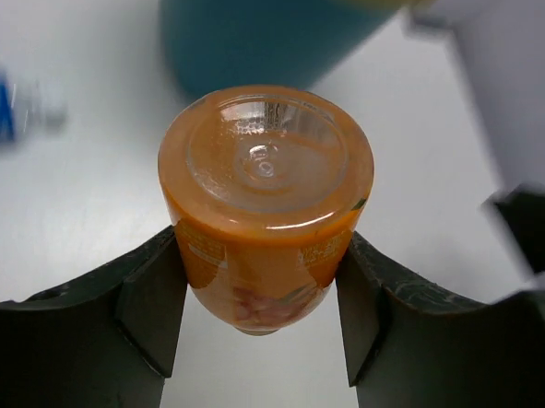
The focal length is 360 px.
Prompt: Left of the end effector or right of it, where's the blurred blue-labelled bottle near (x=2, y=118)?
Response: left

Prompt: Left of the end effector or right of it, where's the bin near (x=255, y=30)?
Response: left

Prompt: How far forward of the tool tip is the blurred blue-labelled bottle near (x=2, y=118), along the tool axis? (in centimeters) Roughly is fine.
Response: 17 centimeters

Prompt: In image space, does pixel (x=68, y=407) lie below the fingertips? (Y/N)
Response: Y

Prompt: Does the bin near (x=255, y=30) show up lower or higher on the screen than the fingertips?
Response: higher

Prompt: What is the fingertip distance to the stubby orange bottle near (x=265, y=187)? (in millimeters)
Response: 61 millimeters

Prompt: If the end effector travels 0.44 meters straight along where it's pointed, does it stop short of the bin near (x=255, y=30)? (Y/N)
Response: N

